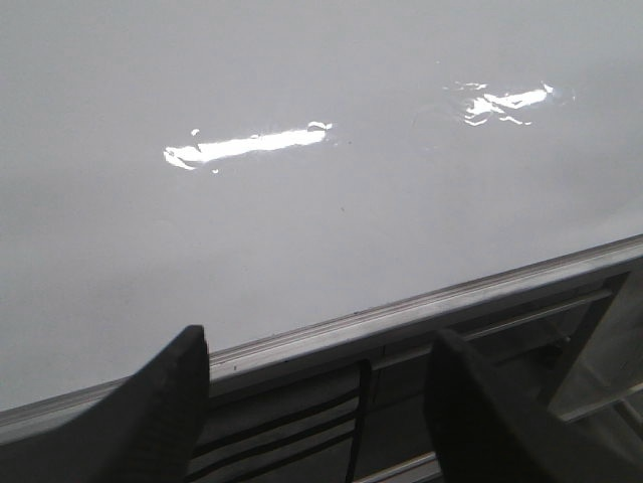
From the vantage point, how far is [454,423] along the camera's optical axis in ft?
0.316

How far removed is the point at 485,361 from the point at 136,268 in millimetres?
247

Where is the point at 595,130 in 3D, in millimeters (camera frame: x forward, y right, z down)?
(396, 216, -72)

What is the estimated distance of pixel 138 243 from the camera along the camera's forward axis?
0.298 meters

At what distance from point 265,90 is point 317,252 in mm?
111

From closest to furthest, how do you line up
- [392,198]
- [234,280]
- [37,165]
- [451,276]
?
[37,165] → [234,280] → [392,198] → [451,276]

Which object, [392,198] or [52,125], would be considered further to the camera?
[392,198]

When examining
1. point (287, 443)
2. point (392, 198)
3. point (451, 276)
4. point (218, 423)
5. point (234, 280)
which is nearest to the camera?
point (234, 280)

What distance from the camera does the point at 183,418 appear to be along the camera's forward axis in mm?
91

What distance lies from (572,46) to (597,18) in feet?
0.097

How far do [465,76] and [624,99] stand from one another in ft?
0.471

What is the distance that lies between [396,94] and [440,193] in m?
0.079

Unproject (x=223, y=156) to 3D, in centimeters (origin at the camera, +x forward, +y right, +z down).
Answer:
(31.0, -6.2, -4.1)

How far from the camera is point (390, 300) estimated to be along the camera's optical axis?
359mm

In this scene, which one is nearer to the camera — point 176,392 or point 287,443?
point 176,392

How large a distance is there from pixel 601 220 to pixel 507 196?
94mm

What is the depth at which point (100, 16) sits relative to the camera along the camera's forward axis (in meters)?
0.283

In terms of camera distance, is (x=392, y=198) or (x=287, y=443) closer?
(x=392, y=198)

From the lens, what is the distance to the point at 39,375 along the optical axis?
28.8 centimetres

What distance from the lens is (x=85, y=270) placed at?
29.0 centimetres

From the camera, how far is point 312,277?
0.337m

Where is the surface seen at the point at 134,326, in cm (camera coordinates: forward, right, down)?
(30.2, -11.4, 6.4)

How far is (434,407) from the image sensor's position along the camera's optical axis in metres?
0.108
